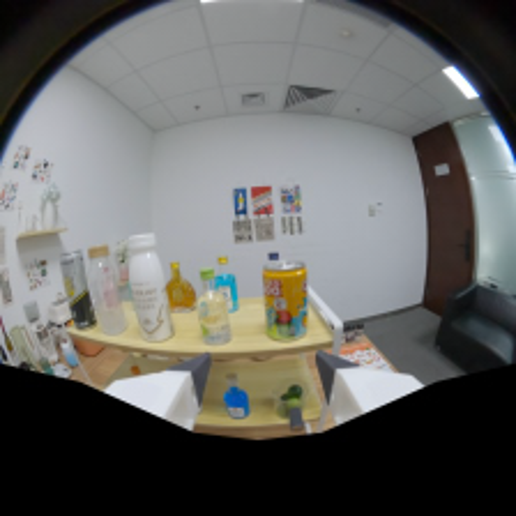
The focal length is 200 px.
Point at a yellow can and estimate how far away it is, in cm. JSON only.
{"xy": [286, 296], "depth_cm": 22.4}
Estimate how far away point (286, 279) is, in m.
0.222
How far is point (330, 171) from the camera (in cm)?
194.7
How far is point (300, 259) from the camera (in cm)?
208.1
